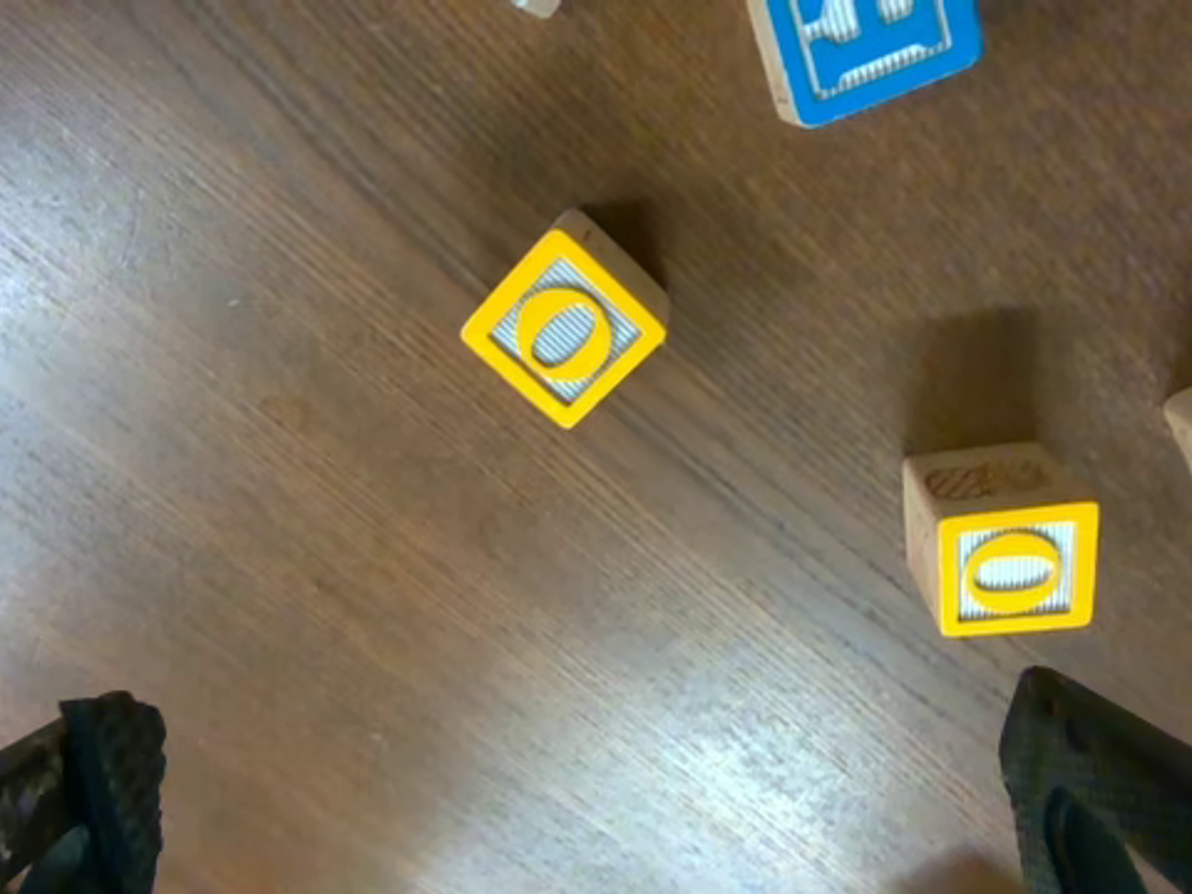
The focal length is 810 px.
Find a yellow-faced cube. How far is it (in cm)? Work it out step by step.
Location: (564, 326)
Opposite edges: (514, 383), (629, 259)
Apparent size = √((629 - 514)² + (383 - 259)²) = 169 px
Physical size ≈ 3.5 cm
Depth = focal length × physical size / apparent size = 810 × 3.5 / 169 = 16.8 cm
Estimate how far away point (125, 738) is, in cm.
8.2
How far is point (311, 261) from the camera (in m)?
0.19
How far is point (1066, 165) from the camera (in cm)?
16.2
